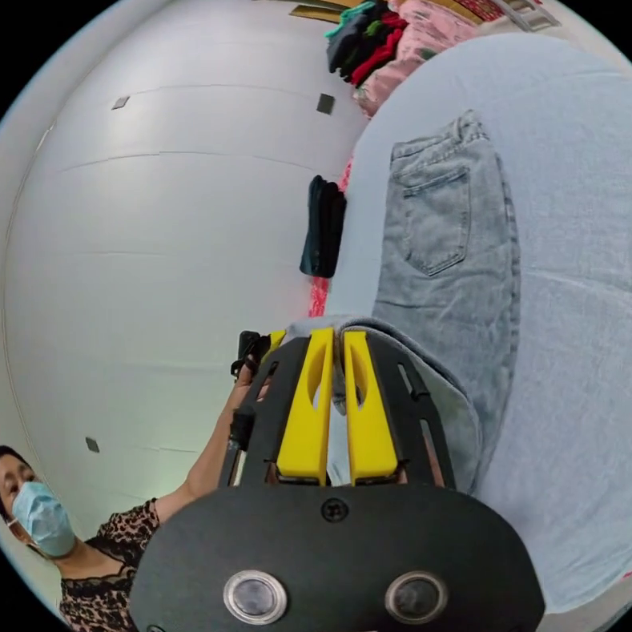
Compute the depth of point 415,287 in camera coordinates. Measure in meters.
Measured from the camera, point 415,287 is 0.364m away.
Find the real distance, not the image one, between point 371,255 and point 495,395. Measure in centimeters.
The distance from point 371,255 to point 495,395 is 45.0cm.
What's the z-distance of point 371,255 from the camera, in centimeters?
Relative to the camera, point 371,255 sits at a depth of 56.4cm.
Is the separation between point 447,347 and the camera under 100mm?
No.
